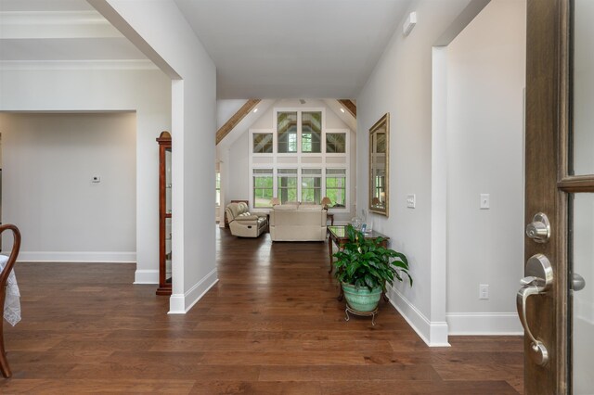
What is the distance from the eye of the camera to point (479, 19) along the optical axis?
2100 mm

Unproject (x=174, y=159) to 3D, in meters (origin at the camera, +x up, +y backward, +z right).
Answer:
(0.35, -2.52, -1.15)

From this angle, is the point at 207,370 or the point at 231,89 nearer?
the point at 207,370

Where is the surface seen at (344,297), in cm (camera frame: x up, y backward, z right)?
(-98, -263, 47)

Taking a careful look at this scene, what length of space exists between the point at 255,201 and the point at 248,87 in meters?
6.33

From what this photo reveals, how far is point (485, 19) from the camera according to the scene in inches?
82.7

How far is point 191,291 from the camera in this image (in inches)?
106

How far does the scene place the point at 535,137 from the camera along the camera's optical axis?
2.09 feet

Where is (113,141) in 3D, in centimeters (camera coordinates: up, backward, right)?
(89, -427, -290)

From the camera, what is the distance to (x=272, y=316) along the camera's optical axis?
243 centimetres

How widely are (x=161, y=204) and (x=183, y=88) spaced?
127 centimetres

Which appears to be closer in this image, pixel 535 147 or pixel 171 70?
pixel 535 147

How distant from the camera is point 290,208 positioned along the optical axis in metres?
6.40

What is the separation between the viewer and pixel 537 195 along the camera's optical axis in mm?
625

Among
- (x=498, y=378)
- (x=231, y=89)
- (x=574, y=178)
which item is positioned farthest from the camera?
(x=231, y=89)

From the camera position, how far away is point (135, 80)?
338cm

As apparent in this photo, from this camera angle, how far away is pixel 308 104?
9.98 meters

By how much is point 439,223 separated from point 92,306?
3.27m

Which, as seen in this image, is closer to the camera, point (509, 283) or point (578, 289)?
point (578, 289)

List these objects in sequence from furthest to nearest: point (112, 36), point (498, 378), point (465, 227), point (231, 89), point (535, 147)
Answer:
1. point (231, 89)
2. point (112, 36)
3. point (465, 227)
4. point (498, 378)
5. point (535, 147)

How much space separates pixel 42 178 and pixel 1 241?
1231 millimetres

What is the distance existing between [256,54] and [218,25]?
60cm

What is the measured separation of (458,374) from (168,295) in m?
2.75
